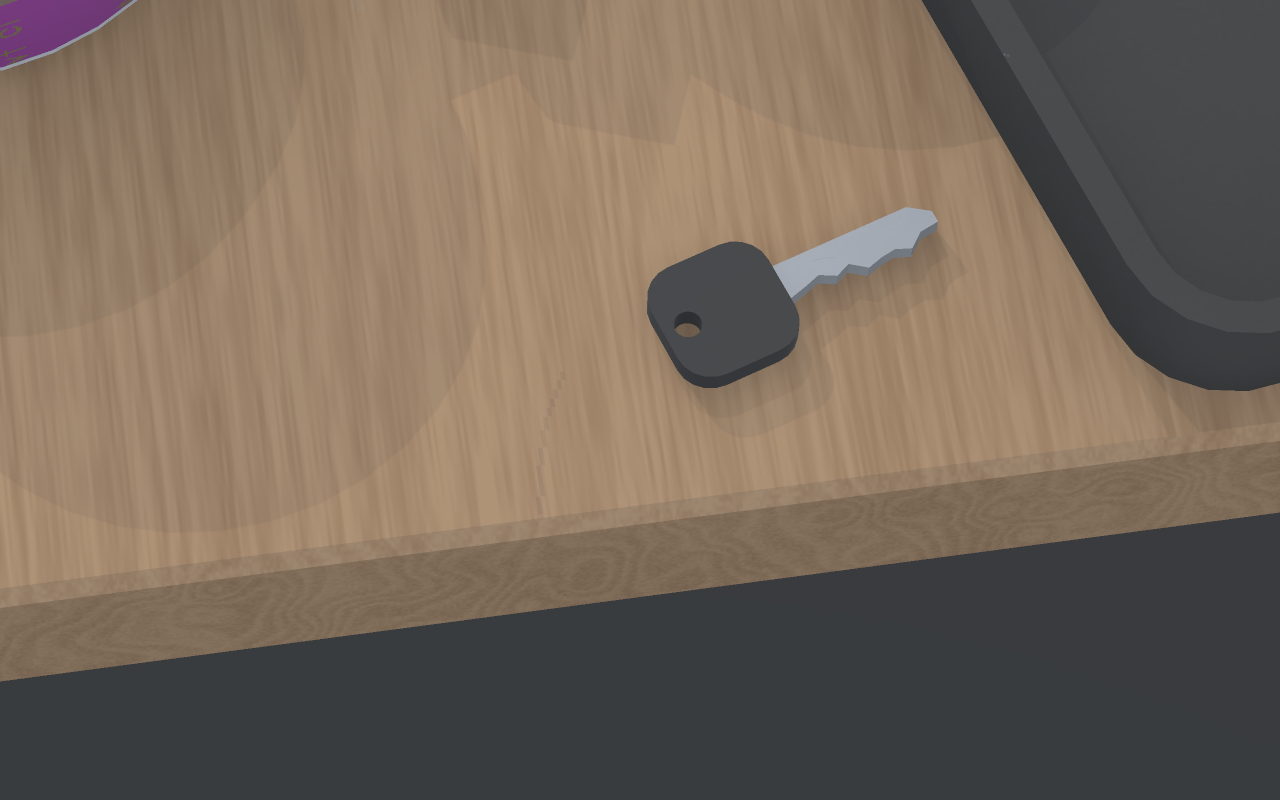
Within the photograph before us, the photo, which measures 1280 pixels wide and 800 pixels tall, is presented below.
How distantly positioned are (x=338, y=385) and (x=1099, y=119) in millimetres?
116

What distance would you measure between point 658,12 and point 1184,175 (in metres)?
0.080

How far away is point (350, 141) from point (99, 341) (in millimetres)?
47

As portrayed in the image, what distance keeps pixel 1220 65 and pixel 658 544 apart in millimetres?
108

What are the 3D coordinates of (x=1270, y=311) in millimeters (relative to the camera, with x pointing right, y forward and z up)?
(86, 540, 12)

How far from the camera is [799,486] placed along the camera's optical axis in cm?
54.8

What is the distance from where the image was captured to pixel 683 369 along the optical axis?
0.552 metres

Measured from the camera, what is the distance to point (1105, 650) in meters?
1.387

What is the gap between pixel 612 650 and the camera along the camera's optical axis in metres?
1.384

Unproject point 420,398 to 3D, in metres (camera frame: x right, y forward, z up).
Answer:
(-0.031, 0.552, 0.000)

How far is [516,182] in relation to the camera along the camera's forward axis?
56.7 centimetres

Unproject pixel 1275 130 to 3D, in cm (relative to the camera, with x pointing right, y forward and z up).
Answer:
(9.1, 57.0, 3.9)

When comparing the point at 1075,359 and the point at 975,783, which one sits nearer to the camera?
the point at 1075,359

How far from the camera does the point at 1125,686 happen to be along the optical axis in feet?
4.533

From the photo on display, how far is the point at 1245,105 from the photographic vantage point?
1.875ft

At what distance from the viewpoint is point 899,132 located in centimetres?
57.2

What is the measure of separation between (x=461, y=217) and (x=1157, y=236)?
9.9cm

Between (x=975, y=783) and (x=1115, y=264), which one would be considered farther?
(x=975, y=783)

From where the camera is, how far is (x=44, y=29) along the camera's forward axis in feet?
1.851

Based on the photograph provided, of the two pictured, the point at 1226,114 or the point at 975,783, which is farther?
the point at 975,783
